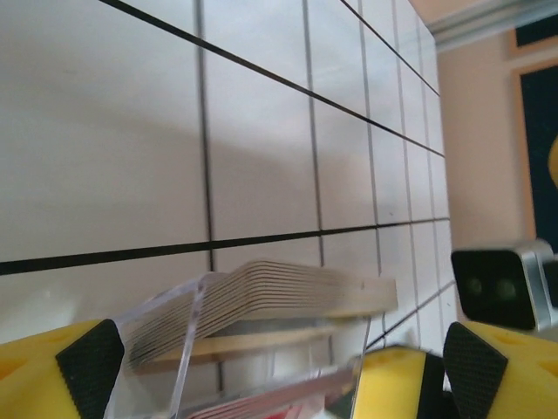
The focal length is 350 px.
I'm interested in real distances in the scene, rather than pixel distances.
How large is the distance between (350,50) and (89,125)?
0.251 m

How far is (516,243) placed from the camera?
0.571ft

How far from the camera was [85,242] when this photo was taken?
121 mm

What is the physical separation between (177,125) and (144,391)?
11.2 cm

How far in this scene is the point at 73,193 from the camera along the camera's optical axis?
0.391 feet

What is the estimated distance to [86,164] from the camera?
124 millimetres

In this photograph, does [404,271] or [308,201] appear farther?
[404,271]

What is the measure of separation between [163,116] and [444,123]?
590mm

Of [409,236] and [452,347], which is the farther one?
[409,236]

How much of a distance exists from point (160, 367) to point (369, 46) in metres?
0.334

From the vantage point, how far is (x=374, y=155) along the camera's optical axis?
331 millimetres

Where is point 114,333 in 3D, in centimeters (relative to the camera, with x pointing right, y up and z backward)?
(-4.3, -3.2, -9.1)

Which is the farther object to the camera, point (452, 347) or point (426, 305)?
point (426, 305)

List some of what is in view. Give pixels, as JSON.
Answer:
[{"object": "stacked credit cards", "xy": [261, 293]}]

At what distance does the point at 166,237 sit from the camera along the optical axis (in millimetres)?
147

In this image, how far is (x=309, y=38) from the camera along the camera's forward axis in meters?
0.252

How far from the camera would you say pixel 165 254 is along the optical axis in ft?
0.479

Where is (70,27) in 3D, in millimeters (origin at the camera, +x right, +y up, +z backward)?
(-74, 66, -122)
